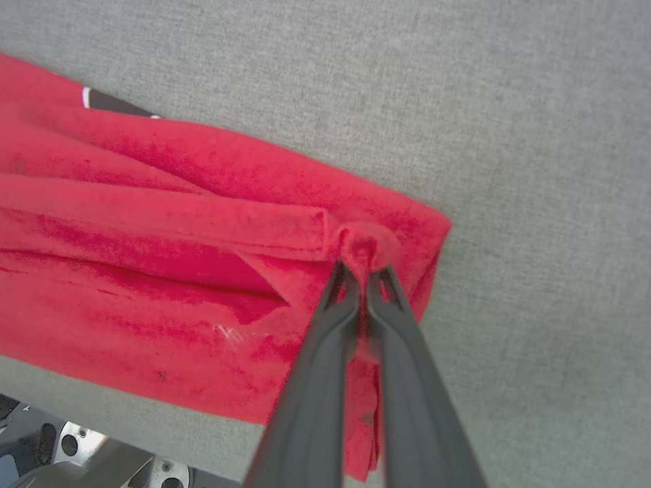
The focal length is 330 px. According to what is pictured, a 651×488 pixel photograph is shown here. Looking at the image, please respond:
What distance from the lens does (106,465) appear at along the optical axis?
372mm

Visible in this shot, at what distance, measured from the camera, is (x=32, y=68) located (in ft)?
0.55

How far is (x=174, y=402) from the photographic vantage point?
0.17 meters

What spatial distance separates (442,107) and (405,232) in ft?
0.20

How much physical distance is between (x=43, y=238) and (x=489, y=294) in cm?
21.8

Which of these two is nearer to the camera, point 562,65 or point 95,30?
point 562,65

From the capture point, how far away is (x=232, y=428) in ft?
0.58

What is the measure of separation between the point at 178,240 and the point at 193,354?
0.05 m

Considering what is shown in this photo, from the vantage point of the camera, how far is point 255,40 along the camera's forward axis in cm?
15.6

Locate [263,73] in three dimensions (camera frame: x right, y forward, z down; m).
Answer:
(-0.029, 0.155, -0.079)

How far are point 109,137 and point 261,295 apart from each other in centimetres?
10.0

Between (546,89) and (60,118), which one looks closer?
(546,89)

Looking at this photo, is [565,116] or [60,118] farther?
[60,118]

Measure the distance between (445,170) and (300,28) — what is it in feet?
0.31

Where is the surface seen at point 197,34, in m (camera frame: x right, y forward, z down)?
(-0.060, 0.160, -0.100)

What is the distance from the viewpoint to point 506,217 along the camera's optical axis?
143 millimetres

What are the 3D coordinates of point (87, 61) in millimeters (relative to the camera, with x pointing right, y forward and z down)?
(-117, 169, -90)

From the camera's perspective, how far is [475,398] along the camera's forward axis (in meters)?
0.15

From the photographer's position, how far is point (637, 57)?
0.13m

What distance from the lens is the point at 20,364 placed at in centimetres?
19.7

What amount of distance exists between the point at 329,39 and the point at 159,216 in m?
0.11
